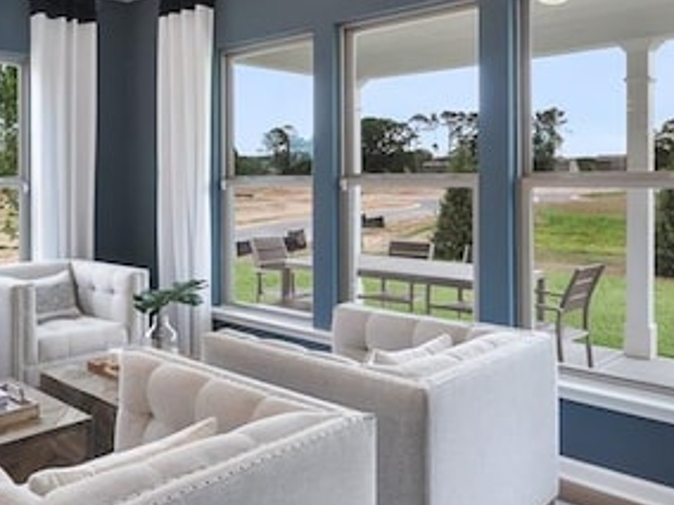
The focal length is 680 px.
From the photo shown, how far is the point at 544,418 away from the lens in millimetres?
2443

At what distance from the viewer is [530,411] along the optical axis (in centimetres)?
234

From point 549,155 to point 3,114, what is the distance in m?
3.58

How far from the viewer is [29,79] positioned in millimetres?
4588

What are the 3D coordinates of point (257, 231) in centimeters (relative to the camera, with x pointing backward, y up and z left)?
(-473, 16, 58)

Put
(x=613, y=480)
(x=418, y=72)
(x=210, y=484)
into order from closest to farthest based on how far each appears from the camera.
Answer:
(x=210, y=484), (x=613, y=480), (x=418, y=72)

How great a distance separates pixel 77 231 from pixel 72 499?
3.97 m

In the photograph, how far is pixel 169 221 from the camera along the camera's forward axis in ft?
15.7

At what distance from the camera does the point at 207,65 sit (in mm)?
4548

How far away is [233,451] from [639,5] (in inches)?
111

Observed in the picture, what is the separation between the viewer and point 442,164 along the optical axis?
376 centimetres

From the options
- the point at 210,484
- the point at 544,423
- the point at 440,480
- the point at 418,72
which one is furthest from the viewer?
the point at 418,72

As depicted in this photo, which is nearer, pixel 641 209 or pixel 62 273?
pixel 641 209

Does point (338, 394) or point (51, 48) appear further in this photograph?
point (51, 48)

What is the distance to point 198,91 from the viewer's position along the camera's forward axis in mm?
4561

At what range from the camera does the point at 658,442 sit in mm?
3064

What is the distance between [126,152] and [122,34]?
94cm

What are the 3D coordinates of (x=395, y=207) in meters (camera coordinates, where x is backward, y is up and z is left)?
(-4.01, 0.27, -0.30)

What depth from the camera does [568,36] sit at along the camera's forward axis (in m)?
3.37

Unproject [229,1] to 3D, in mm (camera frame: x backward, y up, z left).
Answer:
(-4500, 1720, 750)

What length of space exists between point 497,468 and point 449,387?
1.37ft

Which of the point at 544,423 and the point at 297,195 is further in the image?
the point at 297,195

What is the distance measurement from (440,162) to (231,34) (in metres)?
1.77
